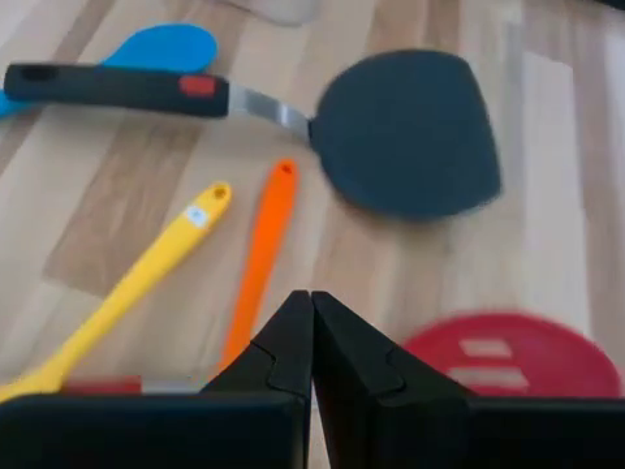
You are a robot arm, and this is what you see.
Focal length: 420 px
Q: Pixel x=397, y=63 and the orange spatula near x=254, y=279: which one is nearer to the camera?
A: The orange spatula near x=254, y=279, I think.
Q: Give me the range from the camera to pixel x=14, y=46.
A: Pixel x=14, y=46 sits about 245 mm away.
Q: Give the depth of pixel x=301, y=121 relative to the camera.
A: Roughly 270 mm from the viewpoint.
Q: pixel x=301, y=186 or pixel x=125, y=344 nearer to camera
A: Pixel x=125, y=344, I think.
Q: Depth check: which is nearer the camera, pixel x=414, y=257 or pixel x=607, y=421?
A: Pixel x=607, y=421 is nearer.
